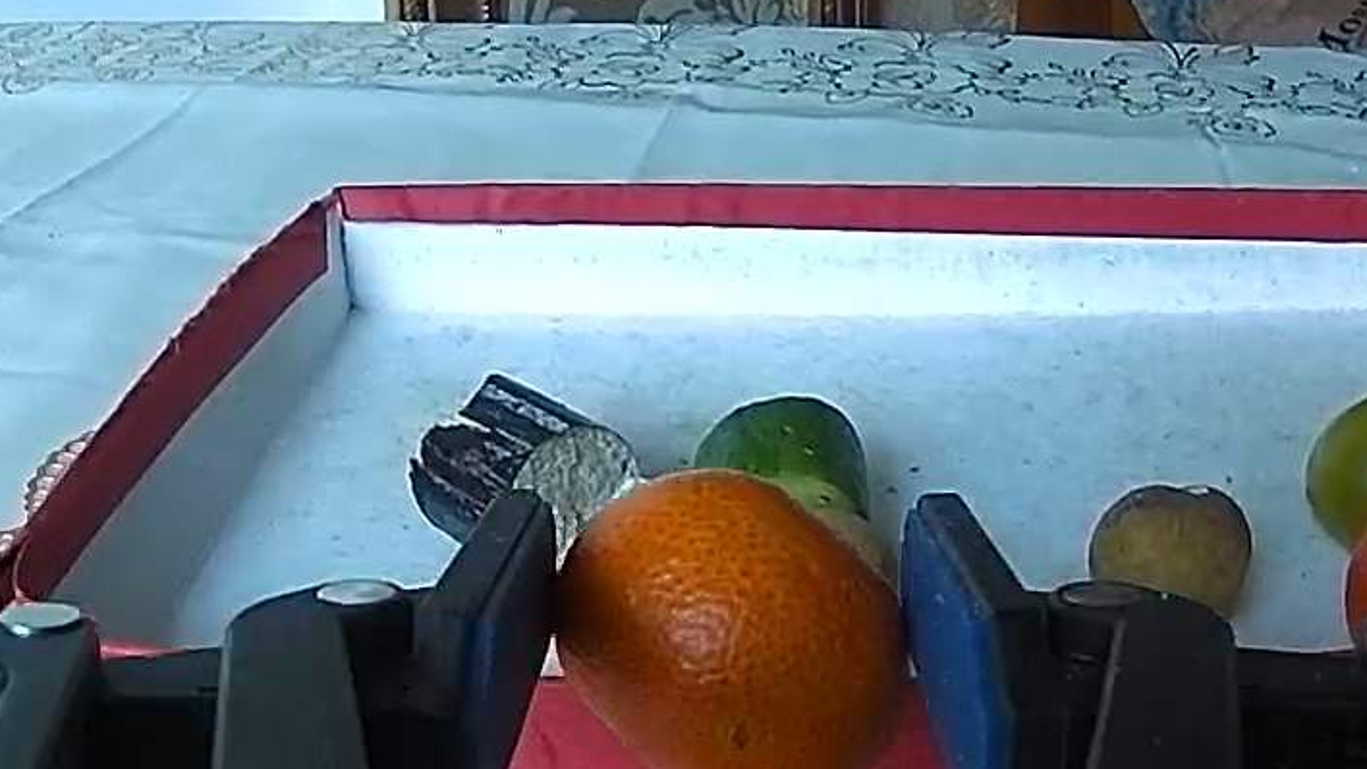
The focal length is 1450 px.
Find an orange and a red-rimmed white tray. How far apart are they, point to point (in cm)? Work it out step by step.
Orange: pixel (726, 630), depth ≈ 13.5 cm
Red-rimmed white tray: pixel (1028, 352), depth ≈ 35.5 cm
Gap in the image plane ≈ 7.5 cm
Depth gap = 35.5 − 13.5 = 22.0 cm
Distance = √(gap in the image plane² + depth gap²) = √(7.5² + 22.0²) = 23.2 cm
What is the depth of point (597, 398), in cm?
33.5
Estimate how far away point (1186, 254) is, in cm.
36.9
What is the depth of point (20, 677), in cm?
8.3
